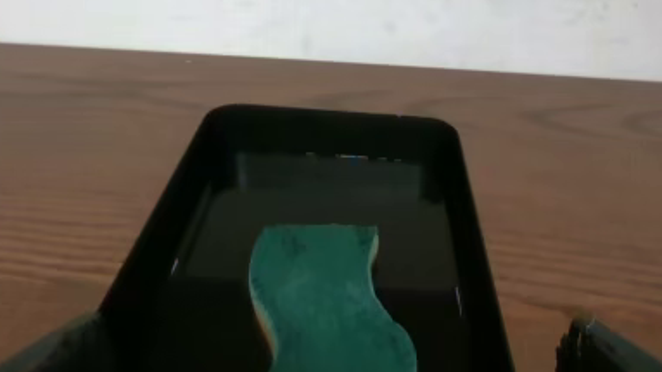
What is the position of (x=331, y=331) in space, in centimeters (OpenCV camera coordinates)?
(0.0, 6.8, 27.1)

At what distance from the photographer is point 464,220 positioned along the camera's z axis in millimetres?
350

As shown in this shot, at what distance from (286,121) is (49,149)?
0.193 metres

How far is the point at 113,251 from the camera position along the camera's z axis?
35.6 cm

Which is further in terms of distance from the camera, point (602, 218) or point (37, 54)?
point (37, 54)

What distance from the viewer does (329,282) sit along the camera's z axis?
29.6 centimetres

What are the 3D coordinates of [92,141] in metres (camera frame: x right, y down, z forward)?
(-0.196, -0.037, 0.461)

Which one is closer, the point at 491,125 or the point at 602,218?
the point at 602,218

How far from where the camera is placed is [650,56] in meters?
0.581

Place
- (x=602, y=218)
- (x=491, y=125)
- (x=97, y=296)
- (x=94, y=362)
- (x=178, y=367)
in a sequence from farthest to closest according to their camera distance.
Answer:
(x=491, y=125) > (x=602, y=218) > (x=97, y=296) > (x=178, y=367) > (x=94, y=362)

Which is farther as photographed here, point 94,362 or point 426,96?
point 426,96

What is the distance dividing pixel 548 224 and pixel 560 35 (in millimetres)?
272

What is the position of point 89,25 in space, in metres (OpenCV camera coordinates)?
(-0.263, -0.175, 0.600)

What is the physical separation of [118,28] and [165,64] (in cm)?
7.1

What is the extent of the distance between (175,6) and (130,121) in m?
0.160

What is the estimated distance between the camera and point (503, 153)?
465mm

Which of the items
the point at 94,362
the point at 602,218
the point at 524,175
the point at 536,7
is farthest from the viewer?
the point at 536,7

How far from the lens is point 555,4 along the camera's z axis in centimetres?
55.2

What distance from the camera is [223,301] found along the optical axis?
322mm

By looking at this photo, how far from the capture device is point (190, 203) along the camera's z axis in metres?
0.376

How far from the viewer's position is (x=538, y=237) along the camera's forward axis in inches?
14.92

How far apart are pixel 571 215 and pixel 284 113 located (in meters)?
0.222

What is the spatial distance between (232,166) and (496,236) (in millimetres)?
199
